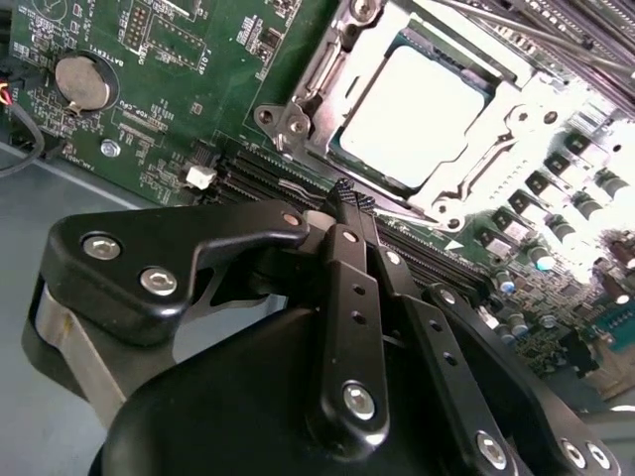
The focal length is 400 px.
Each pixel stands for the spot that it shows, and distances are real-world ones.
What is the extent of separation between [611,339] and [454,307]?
5.82 inches

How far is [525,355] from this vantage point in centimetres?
22.3

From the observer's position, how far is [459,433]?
0.210 ft

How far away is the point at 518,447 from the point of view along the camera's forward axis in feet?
0.270

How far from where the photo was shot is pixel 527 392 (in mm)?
88

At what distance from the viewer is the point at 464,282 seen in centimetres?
19.4

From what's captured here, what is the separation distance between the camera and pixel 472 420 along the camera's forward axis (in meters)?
0.068

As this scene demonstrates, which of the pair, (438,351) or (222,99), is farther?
(222,99)

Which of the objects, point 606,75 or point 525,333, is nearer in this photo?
point 606,75

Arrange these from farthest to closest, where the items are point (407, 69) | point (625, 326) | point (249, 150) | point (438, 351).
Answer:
1. point (625, 326)
2. point (249, 150)
3. point (407, 69)
4. point (438, 351)

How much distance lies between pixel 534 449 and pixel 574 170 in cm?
11.6

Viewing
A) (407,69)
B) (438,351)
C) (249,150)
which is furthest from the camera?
(249,150)

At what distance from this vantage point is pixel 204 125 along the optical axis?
6.26 inches

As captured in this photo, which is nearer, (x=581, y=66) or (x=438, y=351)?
(x=438, y=351)

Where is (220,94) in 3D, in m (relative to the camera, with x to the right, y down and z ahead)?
(-0.037, -0.055, 0.152)

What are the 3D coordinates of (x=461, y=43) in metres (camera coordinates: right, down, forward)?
(0.050, -0.066, 0.134)

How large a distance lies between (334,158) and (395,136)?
0.025 m

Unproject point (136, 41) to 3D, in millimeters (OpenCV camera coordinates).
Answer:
(-66, -72, 143)

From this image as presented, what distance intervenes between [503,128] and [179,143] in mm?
129

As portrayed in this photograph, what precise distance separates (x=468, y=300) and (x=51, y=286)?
0.175 meters

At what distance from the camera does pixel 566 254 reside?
183 millimetres

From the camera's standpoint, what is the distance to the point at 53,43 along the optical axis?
5.72 inches

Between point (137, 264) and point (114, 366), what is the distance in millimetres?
18
